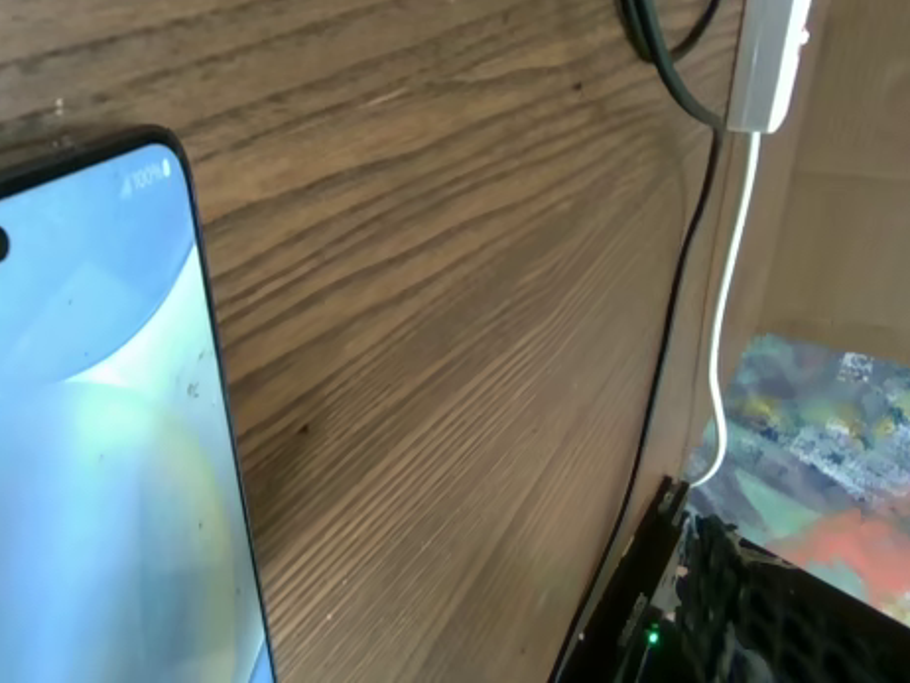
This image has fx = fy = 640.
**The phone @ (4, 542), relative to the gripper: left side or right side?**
Left for the phone @ (4, 542).

